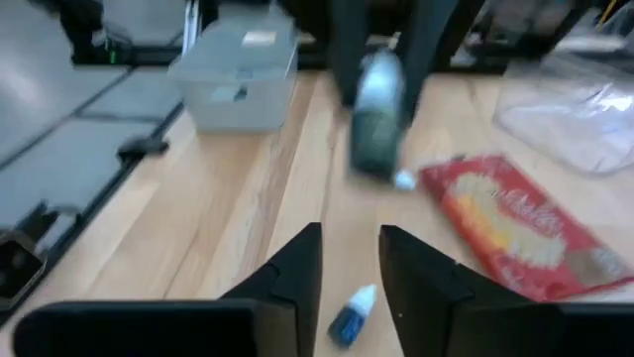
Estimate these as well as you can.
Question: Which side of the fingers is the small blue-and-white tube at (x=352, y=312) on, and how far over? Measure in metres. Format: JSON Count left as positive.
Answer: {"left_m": -0.013}

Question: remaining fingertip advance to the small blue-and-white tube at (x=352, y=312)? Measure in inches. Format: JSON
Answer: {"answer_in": 3.2}

